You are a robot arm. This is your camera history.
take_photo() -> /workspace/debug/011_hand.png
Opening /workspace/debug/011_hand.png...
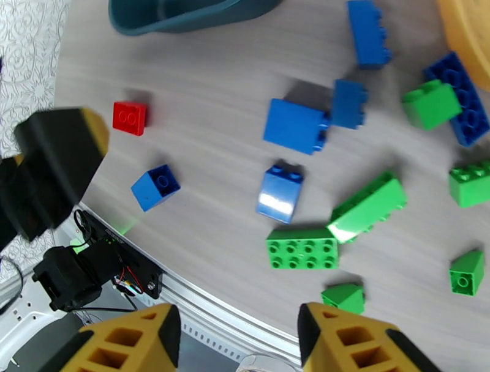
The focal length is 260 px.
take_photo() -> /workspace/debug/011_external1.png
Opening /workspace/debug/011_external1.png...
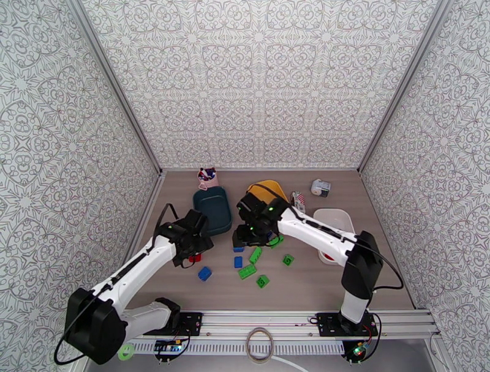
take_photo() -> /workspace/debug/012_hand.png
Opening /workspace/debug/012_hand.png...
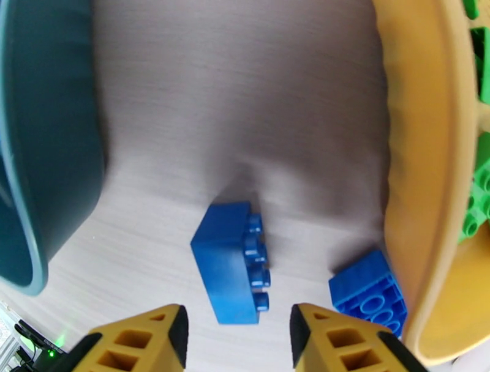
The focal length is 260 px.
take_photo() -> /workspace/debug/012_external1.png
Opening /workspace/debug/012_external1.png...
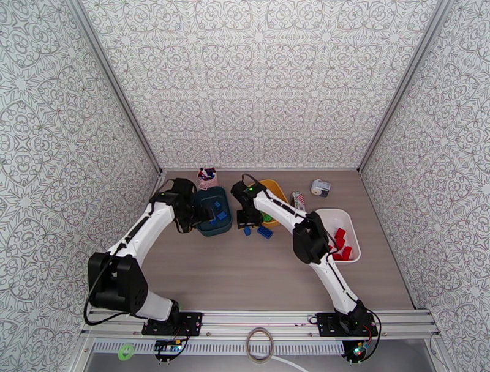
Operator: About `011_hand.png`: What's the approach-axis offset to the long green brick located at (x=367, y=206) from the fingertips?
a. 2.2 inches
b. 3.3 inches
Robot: b. 3.3 inches
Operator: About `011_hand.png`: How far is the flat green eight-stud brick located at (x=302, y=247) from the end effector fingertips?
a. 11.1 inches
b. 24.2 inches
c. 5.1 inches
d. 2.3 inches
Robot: c. 5.1 inches
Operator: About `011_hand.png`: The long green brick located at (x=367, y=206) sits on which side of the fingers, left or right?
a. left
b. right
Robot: b. right
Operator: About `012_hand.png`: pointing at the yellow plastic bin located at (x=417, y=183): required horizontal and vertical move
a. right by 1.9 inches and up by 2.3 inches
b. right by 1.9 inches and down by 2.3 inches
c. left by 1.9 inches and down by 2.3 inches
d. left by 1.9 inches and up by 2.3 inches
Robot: a. right by 1.9 inches and up by 2.3 inches
